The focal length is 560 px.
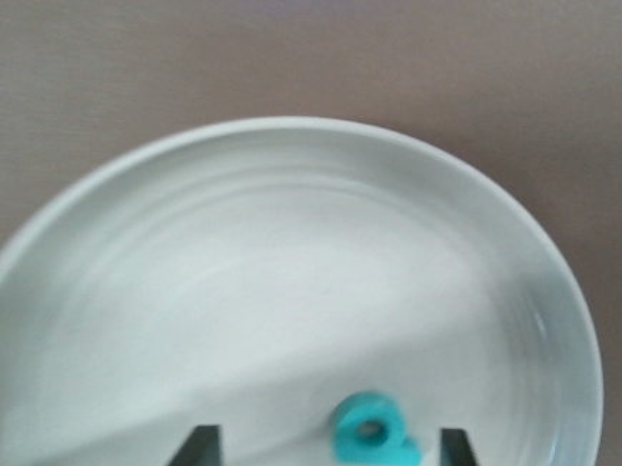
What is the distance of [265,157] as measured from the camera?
0.163 m

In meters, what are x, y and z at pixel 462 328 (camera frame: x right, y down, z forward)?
(0.051, 0.032, 0.183)

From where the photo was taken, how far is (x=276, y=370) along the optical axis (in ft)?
0.609

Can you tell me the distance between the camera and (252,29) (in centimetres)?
17.1

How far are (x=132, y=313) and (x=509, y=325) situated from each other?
12.2 cm

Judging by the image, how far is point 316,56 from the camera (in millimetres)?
173

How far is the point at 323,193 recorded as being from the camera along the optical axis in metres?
0.170

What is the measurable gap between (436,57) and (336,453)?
0.445 feet

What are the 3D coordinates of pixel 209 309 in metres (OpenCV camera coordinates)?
(-0.032, 0.025, 0.181)

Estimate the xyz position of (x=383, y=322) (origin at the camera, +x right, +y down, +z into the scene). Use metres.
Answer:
(0.025, 0.030, 0.183)

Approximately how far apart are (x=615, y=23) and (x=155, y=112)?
150 millimetres

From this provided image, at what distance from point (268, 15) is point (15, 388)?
13.4cm

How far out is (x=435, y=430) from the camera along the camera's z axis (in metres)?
0.191

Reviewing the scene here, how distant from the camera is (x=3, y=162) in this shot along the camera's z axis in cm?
17.6

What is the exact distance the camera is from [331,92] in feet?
0.574

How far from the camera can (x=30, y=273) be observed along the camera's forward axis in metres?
0.163

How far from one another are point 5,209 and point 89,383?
59 mm

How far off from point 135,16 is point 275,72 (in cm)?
4.3
